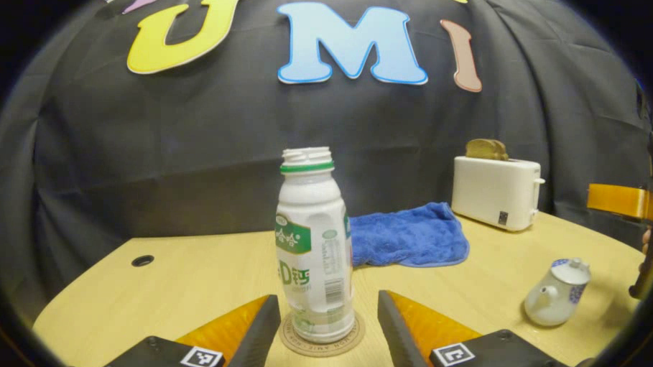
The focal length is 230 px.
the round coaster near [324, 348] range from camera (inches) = 6.1
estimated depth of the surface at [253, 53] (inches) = 14.1
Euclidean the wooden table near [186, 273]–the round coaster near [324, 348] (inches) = 10.2
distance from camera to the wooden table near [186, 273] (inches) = 11.4
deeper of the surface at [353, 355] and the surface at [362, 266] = surface at [362, 266]
